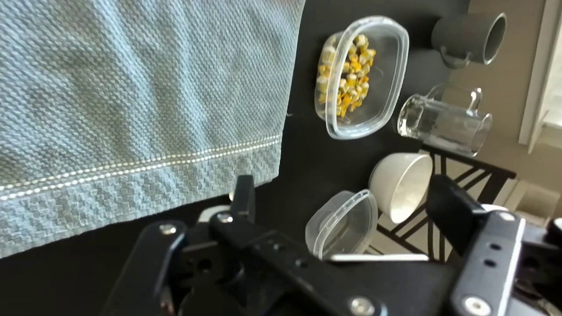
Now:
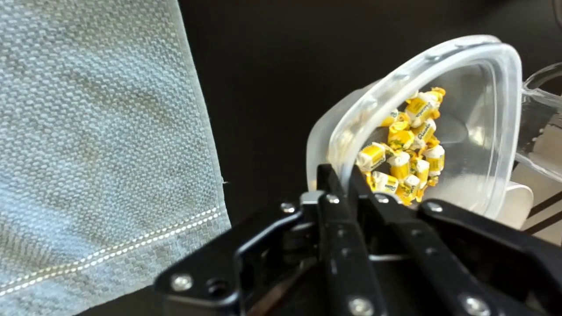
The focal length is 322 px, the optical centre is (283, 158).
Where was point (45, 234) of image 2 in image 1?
[193, 119]
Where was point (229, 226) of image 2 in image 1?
[279, 154]
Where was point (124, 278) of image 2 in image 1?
[212, 181]
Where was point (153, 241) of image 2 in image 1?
[238, 152]
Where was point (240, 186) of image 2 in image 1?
[293, 123]
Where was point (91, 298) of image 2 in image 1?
[187, 195]
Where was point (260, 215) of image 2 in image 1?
on the gripper
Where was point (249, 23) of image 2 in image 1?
[326, 14]
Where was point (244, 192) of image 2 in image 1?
[294, 128]
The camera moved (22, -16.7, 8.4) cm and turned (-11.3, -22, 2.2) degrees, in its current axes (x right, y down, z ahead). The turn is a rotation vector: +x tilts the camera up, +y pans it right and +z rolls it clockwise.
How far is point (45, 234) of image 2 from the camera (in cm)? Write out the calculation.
Same point in image 1: (193, 119)
Lens distortion: small
Corrected for the turn = (193, 119) rotated by (11.3, 22, -2.2) degrees = (316, 55)
Shift in x = 316 − 45 = 271 px
Pixels from centre = 316 − 283 = 33 px
Depth = (focal length × move right − pixels from centre × move ahead) / shift = (322 × 22 − 33 × 8.4) / 271 = (7084 − 277.2) / 271 = 6806.8 / 271 = 25.1 cm
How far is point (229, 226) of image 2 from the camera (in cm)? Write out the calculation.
Same point in image 1: (279, 154)
Lens distortion: small
Corrected for the turn = (279, 154) rotated by (11.3, 22, -2.2) degrees = (409, 84)
Shift in x = 409 − 229 = 180 px
Pixels from centre = 409 − 283 = 126 px
Depth = (focal length × move right − pixels from centre × move ahead) / shift = (322 × 22 − 126 × 8.4) / 180 = (7084 − 1058.4) / 180 = 6025.6 / 180 = 33.5 cm
